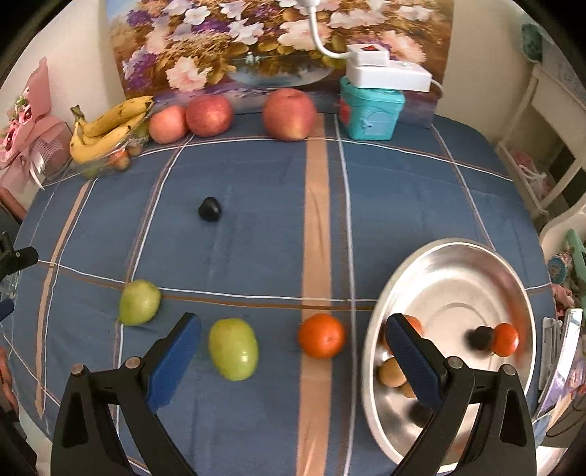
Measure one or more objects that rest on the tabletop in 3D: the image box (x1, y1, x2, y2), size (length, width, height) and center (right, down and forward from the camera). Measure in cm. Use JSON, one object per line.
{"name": "green fruit", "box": [118, 279, 161, 326], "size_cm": [5.0, 3.4, 3.1], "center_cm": [-14.7, 6.4, 17.5]}

